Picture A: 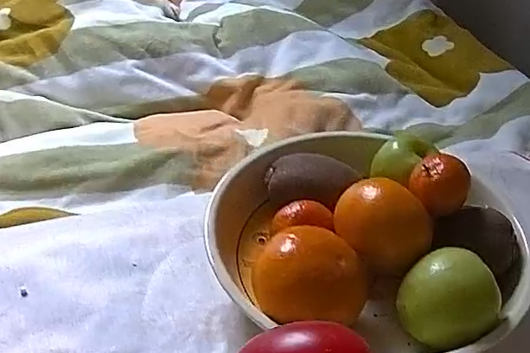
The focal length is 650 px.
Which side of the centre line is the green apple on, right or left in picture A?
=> Right
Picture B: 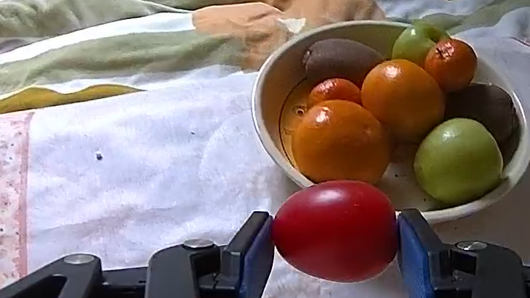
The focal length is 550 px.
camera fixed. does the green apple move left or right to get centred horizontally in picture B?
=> Left
